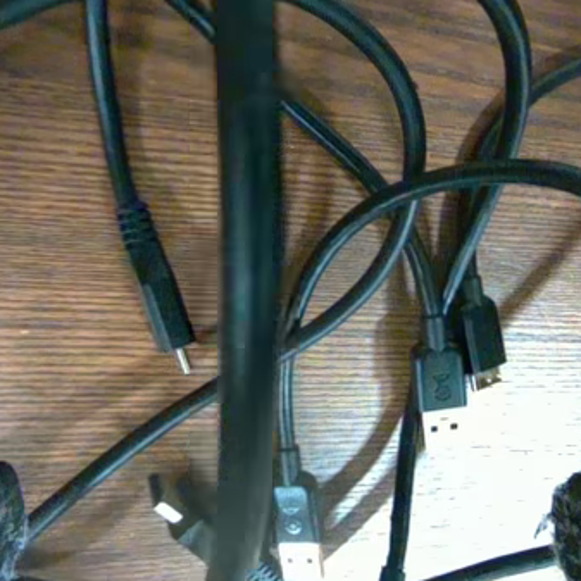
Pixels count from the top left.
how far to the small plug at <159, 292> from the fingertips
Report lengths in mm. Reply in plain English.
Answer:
Around 75 mm, I'd say.
